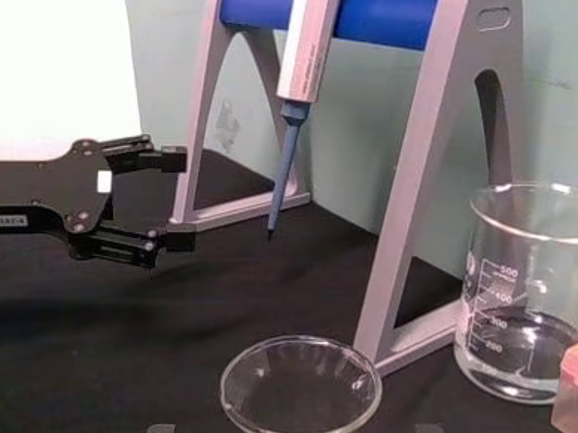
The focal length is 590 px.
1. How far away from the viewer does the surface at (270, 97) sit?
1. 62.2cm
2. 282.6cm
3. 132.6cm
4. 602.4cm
1.
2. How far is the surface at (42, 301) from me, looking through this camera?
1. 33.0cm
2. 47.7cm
2.
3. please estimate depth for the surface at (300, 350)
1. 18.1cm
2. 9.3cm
1.
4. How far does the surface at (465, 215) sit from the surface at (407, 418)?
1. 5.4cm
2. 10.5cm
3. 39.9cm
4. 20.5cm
4.
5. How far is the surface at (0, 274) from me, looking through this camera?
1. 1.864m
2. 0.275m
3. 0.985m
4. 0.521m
4.
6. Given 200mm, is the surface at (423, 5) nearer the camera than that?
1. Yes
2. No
2.
